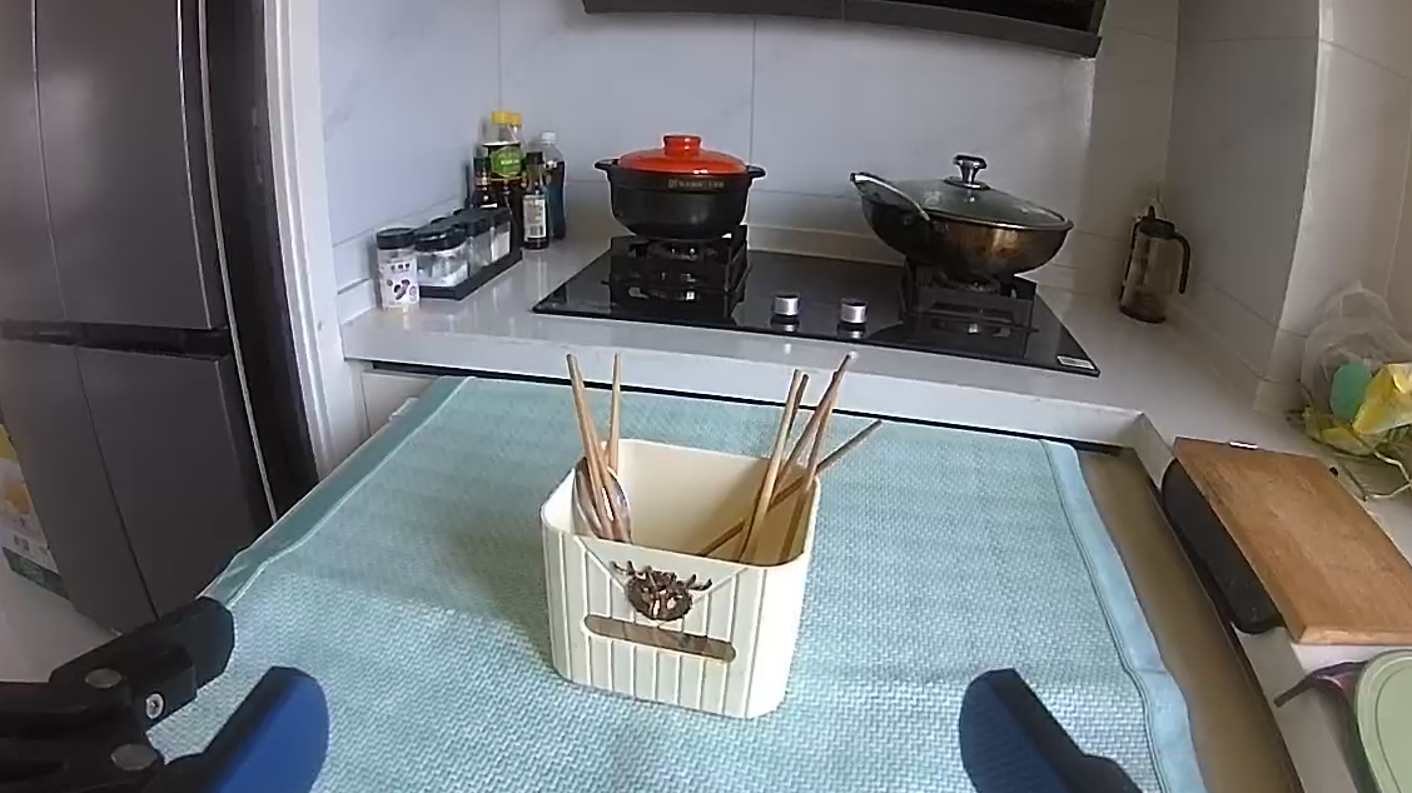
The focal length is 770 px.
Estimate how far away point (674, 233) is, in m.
1.104
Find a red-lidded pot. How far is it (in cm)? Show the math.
Location: (684, 190)
Edge pixels: (610, 186), (749, 186)
Apparent span = 749 - 610 = 139 px
Physical span ≈ 20.5 cm
Depth = focal length * physical span / apparent span = 770 * 20.5 / 139 = 113.6 cm
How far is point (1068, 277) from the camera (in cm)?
125.4
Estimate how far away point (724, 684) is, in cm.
47.0
